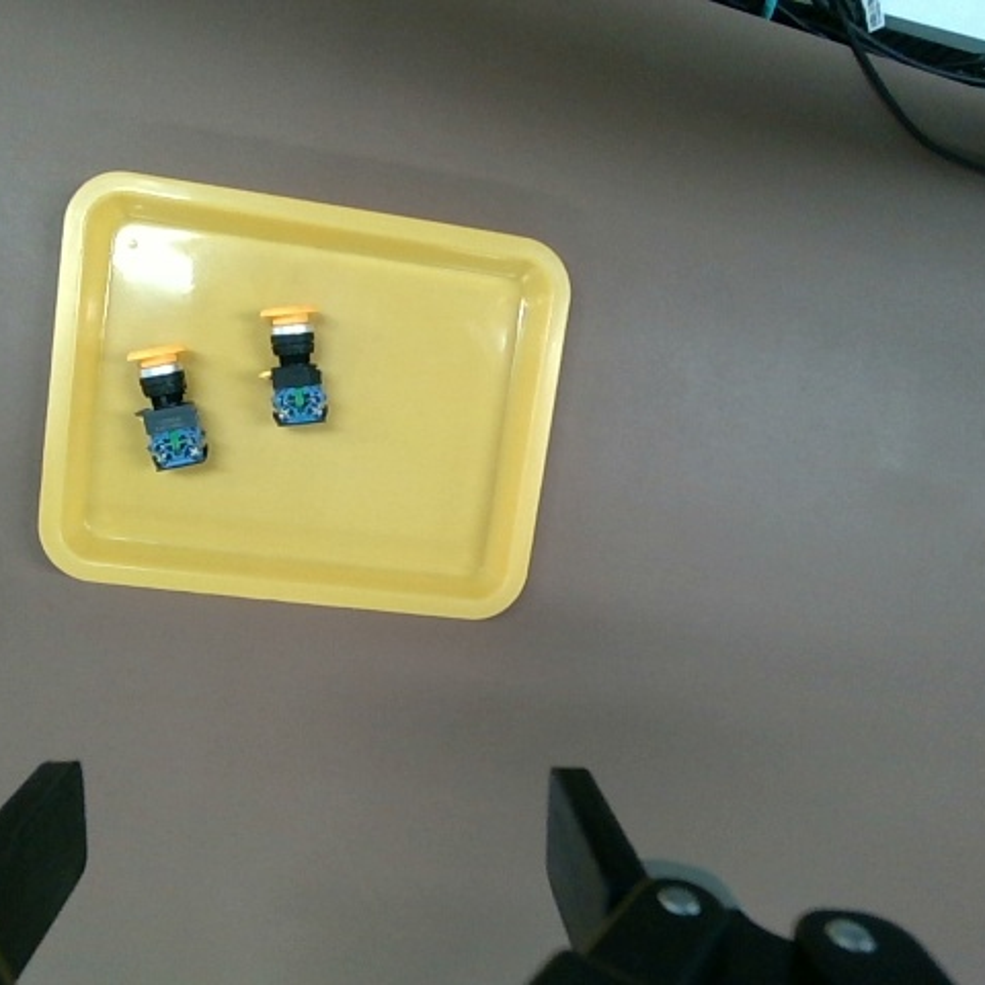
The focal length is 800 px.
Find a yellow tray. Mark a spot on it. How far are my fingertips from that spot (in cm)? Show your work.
Where the fingertips would meet: pixel (324, 784), depth ≈ 16.4 cm
Yellow tray: pixel (397, 503), depth ≈ 57.3 cm
Forward = object depth − fingertip depth = 57.3 − 16.4 = 40.9 cm
Right of the fingertips ≈ 2.5 cm
Down from the fingertips ≈ -5.4 cm
Total distance = √(forward² + right² + down²) = √(40.9² + 2.5² + (-5.4)²) = 41.3 cm
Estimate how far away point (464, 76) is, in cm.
54.0
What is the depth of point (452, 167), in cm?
54.6
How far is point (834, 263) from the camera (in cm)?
58.7
